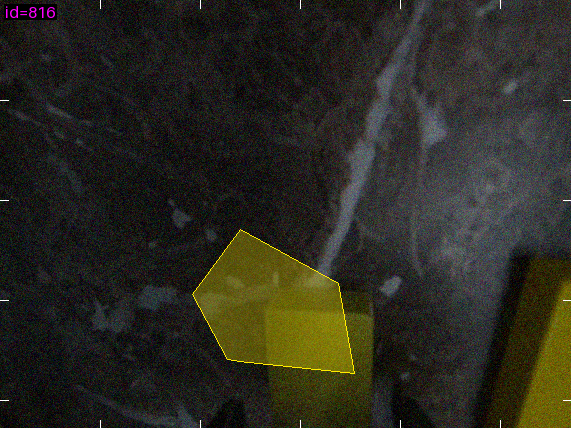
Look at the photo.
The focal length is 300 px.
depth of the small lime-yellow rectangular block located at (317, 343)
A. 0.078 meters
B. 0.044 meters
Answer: A. 0.078 meters
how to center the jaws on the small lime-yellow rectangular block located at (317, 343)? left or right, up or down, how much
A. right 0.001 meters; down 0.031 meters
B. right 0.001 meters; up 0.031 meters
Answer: B. right 0.001 meters; up 0.031 meters
